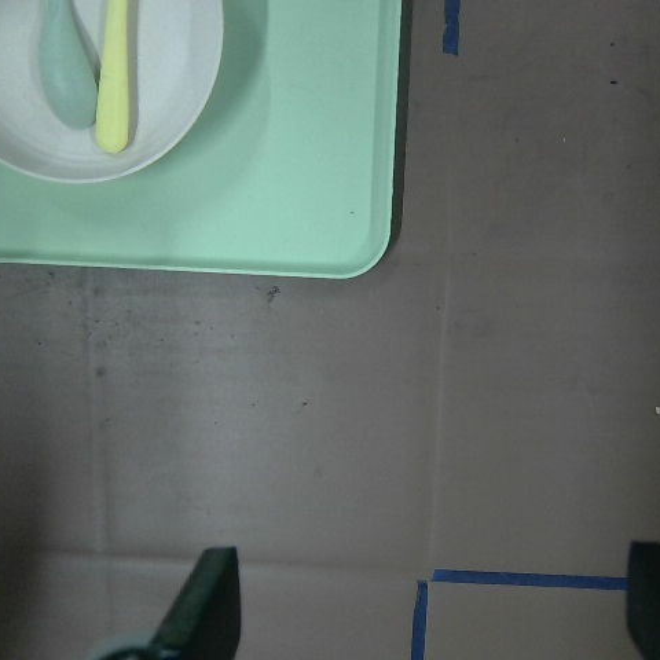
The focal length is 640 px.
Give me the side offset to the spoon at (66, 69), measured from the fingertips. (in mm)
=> 221 millimetres left
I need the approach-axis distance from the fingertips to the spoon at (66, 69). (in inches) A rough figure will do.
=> 11 inches
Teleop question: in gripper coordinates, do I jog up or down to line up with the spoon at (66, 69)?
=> up
